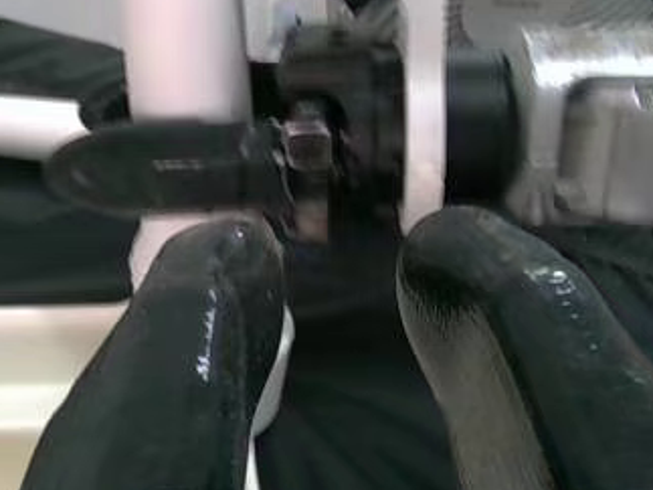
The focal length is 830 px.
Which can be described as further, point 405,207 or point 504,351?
point 405,207

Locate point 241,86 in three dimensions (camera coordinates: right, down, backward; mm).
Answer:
(-25, -47, -239)

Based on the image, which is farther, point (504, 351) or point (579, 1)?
point (579, 1)

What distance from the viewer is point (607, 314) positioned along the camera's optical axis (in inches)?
2.96

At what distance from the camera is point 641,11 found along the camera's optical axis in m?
0.284

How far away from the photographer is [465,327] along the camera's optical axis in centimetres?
8.1

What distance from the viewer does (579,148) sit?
9.00 inches

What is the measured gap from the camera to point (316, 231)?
22.6 cm

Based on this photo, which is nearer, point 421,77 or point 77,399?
point 77,399

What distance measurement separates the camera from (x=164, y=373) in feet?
0.214

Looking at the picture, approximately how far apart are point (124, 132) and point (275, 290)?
133 millimetres

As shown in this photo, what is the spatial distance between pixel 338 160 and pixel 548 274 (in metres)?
0.146

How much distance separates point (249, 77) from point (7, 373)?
13.6cm

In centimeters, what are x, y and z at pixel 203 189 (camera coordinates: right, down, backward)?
(-3.3, -1.5, -21.5)

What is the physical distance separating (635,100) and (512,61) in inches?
1.34

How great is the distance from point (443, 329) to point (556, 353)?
21 millimetres

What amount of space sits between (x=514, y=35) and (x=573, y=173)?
4.2 cm

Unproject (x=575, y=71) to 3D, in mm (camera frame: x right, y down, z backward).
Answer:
(68, -47, -225)

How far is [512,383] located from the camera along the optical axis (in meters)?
0.070

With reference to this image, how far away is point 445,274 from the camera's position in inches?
3.40

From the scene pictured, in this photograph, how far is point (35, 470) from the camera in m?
0.062
